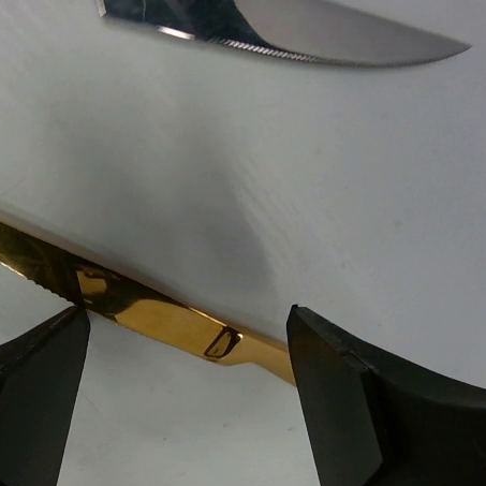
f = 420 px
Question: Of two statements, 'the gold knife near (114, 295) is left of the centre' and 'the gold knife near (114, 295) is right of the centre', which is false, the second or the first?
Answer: The second

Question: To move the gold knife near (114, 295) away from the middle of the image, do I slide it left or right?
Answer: Left

